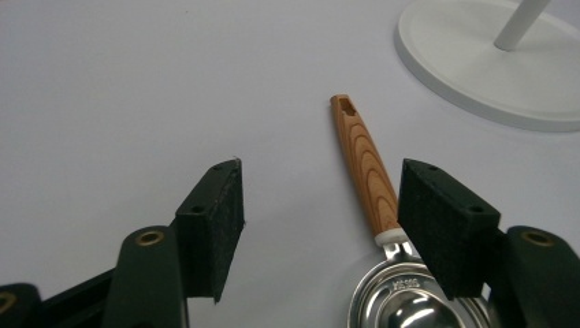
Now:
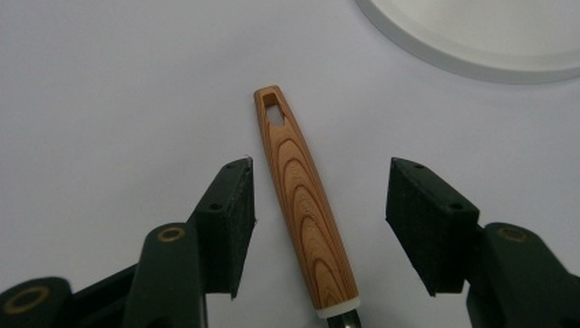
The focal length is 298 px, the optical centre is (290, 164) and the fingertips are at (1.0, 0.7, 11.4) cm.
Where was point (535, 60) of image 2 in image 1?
[530, 112]
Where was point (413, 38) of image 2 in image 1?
[444, 85]
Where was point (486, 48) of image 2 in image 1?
[495, 99]
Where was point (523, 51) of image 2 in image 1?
[522, 105]
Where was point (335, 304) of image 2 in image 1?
[392, 228]
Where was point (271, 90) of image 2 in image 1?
[345, 97]
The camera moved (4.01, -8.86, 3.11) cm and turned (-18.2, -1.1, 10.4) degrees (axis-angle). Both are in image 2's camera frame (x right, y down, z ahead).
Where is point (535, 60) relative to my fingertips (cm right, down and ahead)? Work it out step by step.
Match in image 1: (530, 112)
Lens distortion: small
Without the rotation = (530, 112) rotated by (18.2, 1.1, -10.4) degrees = (551, -50)
Disparity in y = -50 − 60 = -110 px
Pixels from centre = -50 − 164 = -214 px
Depth = (focal length × move down − pixels from centre × move ahead) / disparity = (298 × (-8.86) − (-214) × 3.11) / (-110) = (-2640.28 − (-665.54)) / (-110) = -1974.74 / (-110) = 18.0 cm
Right of the camera ≈ 15.0 cm
Down from the camera ≈ -6.3 cm
Offset = (right, down, depth) − fingertips = (15.0, -6.3, 18.0) − (1.0, 0.7, 11.4) = (14.0, -7.0, 6.6) cm
Would closing now pinch that exact spot? no
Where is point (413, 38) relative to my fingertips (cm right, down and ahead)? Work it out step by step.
Match in image 1: (444, 85)
Lens distortion: small
Without the rotation = (444, 85) rotated by (18.2, 1.1, -10.4) degrees = (449, -66)
Disparity in y = -66 − 38 = -104 px
Pixels from centre = -66 − 164 = -230 px
Depth = (focal length × move down − pixels from centre × move ahead) / disparity = (298 × (-8.86) − (-230) × 3.11) / (-104) = (-2640.28 − (-715.3)) / (-104) = -1924.98 / (-104) = 18.5 cm
Right of the camera = (x − centre x) × depth / focal length = (413 − 290) × 18.5 / 298 = 7.6 cm
Down from the camera = (y − centre y) × depth / focal length = (38 − 164) × 18.5 / 298 = -7.8 cm
Offset = (right, down, depth) − fingertips = (7.6, -7.8, 18.5) − (1.0, 0.7, 11.4) = (6.6, -8.5, 7.1) cm
Would closing now pinch that exact spot? no
